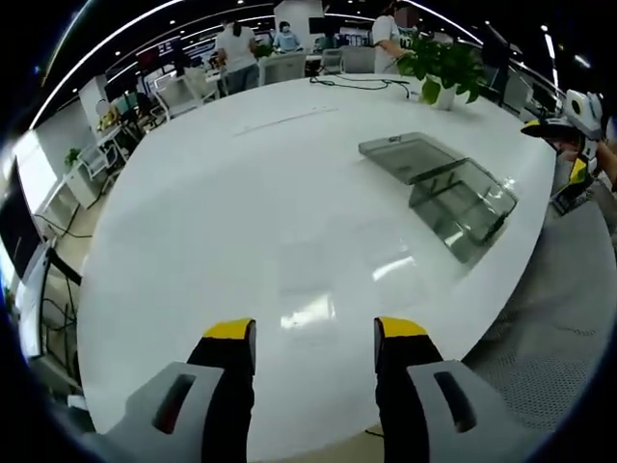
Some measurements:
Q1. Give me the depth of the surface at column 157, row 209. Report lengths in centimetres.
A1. 29.2 centimetres

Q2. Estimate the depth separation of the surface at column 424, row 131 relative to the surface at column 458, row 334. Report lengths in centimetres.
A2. 25.8 centimetres

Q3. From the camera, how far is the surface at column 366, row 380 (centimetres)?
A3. 13.7 centimetres

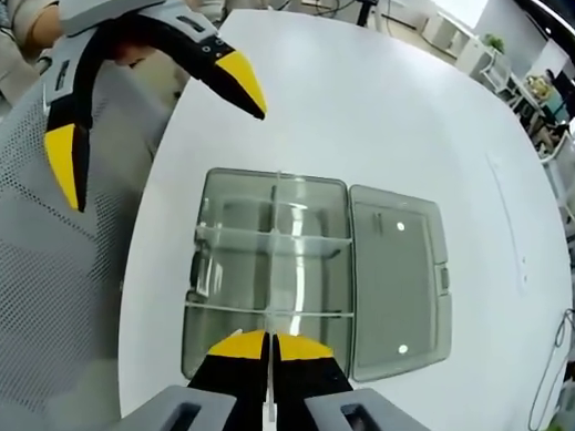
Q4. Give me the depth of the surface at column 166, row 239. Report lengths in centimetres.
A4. 19.9 centimetres

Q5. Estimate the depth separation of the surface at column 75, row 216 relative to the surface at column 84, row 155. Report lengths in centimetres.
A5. 7.4 centimetres

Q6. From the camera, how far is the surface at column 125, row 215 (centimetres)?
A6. 22.2 centimetres

